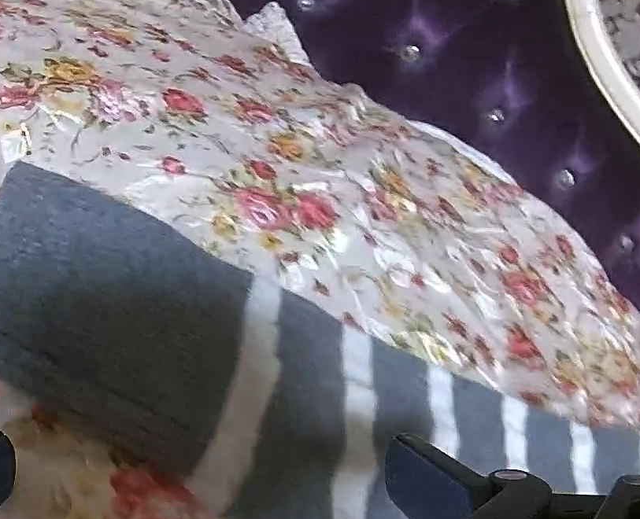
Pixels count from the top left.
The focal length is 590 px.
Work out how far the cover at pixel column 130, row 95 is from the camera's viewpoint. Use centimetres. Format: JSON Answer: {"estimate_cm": 25}
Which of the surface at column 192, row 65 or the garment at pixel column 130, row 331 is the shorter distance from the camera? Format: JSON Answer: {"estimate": "garment at pixel column 130, row 331"}
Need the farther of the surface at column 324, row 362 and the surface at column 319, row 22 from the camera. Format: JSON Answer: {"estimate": "surface at column 319, row 22"}
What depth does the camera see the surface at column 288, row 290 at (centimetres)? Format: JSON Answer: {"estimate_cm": 22}
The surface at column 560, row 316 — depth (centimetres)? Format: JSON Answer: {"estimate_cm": 36}
